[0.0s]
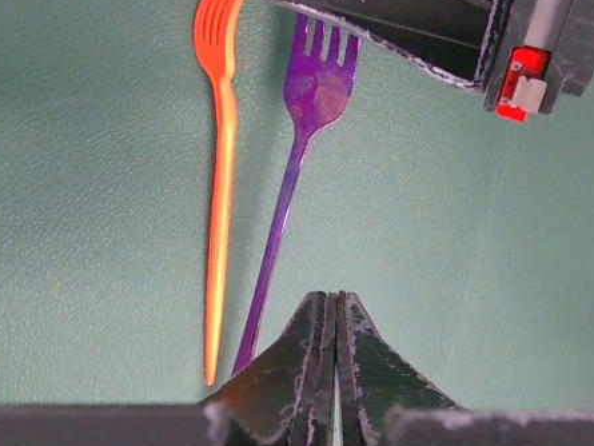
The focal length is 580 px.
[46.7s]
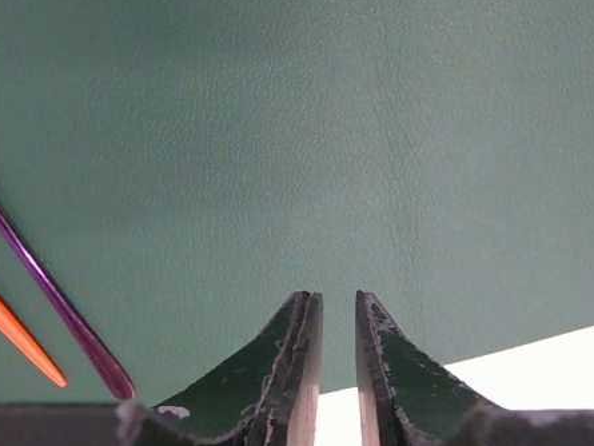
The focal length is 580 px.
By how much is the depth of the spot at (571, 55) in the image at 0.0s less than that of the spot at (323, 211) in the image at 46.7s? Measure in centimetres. 7.0 centimeters
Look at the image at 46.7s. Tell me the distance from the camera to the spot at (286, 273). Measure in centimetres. ~21.8 centimeters
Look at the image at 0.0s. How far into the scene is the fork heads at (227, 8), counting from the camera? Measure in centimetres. ~20.1 centimeters
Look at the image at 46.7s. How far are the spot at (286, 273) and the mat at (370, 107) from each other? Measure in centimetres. ~7.0 centimeters
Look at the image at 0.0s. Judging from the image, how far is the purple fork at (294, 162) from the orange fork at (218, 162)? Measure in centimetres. ~2.9 centimeters
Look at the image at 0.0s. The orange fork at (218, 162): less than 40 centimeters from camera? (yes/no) yes
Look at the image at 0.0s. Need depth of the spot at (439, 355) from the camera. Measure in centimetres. ~29.6 centimeters
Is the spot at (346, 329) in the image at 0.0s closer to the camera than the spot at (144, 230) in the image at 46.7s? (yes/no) yes
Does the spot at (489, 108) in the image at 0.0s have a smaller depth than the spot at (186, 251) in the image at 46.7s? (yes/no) yes
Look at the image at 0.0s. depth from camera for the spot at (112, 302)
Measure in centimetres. ~23.7 centimeters
